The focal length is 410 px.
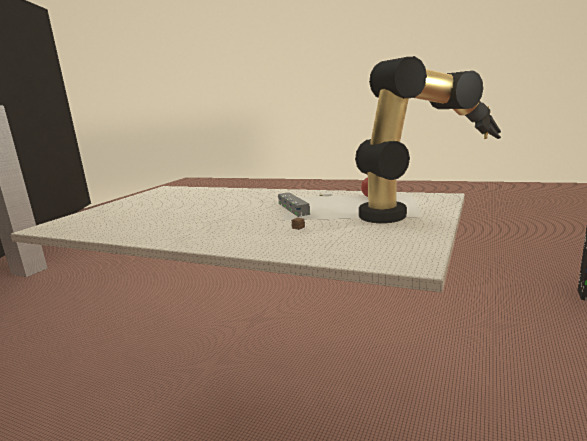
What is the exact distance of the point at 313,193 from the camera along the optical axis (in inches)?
63.80

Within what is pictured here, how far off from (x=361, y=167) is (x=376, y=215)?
151mm

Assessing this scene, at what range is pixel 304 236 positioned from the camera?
3.693 ft

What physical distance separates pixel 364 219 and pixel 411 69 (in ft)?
1.403

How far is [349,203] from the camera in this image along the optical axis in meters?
1.427

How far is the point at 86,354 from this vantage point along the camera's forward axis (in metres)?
2.203

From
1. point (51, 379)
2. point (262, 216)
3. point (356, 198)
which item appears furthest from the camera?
point (51, 379)

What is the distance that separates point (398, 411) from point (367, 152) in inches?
42.68

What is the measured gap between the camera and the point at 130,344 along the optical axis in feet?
7.427

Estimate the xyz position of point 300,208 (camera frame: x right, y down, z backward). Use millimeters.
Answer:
(23, -38, -1308)

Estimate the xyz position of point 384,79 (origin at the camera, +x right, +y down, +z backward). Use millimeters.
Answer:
(249, -384, -1122)

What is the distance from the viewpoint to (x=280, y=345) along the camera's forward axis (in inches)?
84.34

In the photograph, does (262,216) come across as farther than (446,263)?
Yes

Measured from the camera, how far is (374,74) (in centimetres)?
116.4

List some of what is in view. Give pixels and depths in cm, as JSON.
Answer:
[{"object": "box", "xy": [294, 204], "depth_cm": 132.2}]

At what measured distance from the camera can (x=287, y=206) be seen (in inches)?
55.00

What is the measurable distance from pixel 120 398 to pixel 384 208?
1.478 meters

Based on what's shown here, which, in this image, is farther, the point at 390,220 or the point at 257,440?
the point at 257,440
